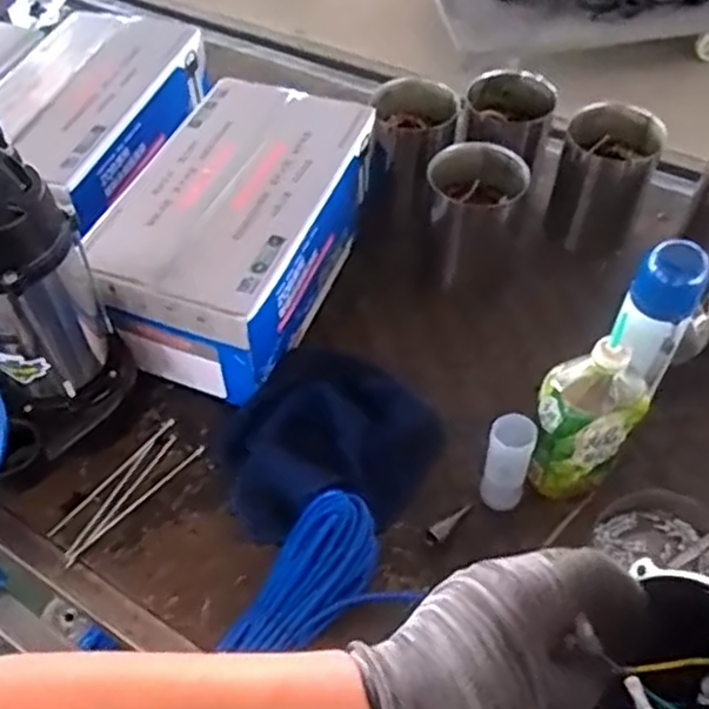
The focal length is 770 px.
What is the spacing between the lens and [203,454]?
34.85 inches

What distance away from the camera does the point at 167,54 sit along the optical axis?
110.6 cm

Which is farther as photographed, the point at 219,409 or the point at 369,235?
the point at 369,235

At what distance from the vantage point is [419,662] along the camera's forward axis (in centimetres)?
36.8

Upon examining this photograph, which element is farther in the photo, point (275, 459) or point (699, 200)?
point (699, 200)

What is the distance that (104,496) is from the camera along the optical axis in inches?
33.09

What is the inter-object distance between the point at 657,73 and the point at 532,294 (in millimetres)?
1794

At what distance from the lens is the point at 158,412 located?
0.924m

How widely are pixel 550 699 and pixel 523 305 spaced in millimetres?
804

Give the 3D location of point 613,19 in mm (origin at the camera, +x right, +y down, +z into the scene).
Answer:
(827, -1079, 2577)

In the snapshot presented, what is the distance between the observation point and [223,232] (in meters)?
0.862

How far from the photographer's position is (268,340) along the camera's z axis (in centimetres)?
87.2

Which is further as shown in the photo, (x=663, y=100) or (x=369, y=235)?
(x=663, y=100)

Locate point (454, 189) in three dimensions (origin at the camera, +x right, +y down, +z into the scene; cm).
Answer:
(13.2, -22.0, 104.6)

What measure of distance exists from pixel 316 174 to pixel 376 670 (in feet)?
2.223

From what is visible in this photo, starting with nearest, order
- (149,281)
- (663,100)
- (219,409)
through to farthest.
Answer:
(149,281)
(219,409)
(663,100)

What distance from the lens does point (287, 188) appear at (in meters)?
0.917

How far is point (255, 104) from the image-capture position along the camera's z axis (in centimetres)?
102.6

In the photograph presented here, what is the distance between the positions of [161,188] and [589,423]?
1.841 ft

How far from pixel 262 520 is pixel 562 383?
0.344 m

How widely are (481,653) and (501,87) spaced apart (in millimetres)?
937

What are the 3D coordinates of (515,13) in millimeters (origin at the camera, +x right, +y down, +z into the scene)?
(529, -1132, 2629)

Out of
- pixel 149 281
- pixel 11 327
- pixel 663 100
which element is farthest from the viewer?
pixel 663 100
